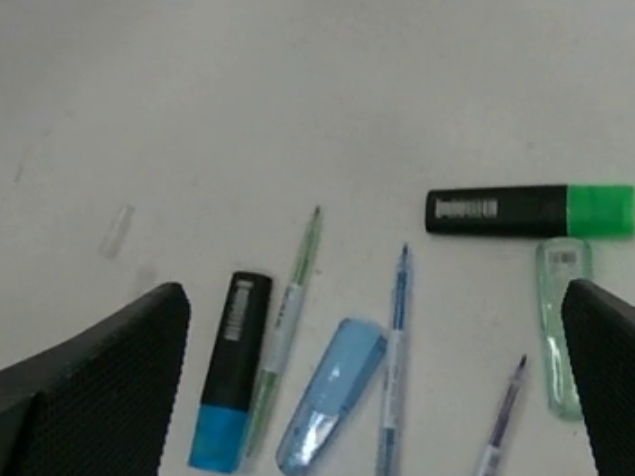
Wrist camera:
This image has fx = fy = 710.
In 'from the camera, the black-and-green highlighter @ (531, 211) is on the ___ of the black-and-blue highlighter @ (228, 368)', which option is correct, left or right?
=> Right
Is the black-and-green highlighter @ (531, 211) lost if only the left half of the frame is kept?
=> Yes
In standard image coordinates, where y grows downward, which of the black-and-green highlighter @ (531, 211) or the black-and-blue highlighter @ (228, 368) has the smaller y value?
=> The black-and-green highlighter
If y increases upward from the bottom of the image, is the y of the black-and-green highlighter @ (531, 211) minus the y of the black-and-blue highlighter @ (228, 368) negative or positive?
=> Positive
